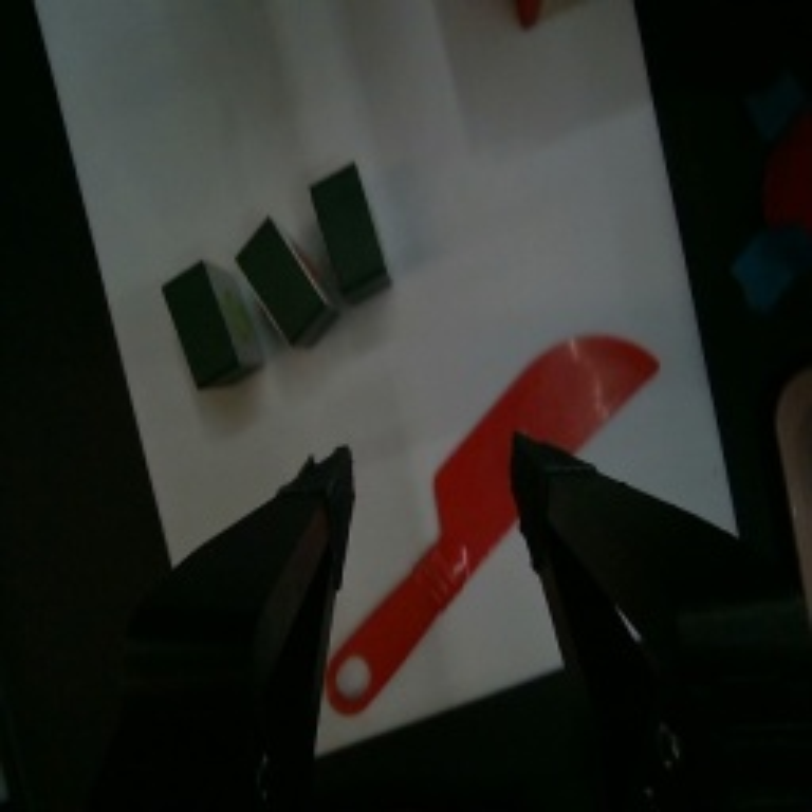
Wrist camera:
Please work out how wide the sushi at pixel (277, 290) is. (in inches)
Around 0.8 inches across.
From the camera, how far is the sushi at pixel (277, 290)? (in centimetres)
It's roughly 20.2 centimetres from the lens.
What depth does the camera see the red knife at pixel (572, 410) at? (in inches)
The depth is 9.3 inches.
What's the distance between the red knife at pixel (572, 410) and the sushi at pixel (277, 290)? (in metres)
Best guess: 0.141 metres.
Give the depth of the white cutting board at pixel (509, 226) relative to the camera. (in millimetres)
Looks like 234 millimetres.
